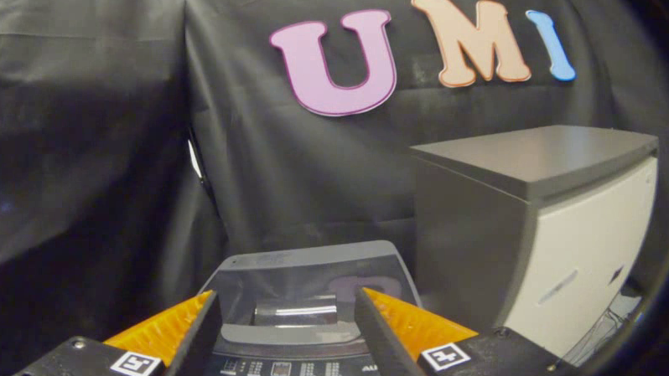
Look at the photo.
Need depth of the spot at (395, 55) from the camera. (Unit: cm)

46.7 cm

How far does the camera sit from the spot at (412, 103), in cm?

49.6 cm

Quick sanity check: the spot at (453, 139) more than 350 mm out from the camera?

Yes

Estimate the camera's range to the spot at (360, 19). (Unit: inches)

17.2 in

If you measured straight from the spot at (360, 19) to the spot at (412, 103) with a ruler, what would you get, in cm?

21.5 cm

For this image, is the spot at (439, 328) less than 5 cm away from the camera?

No

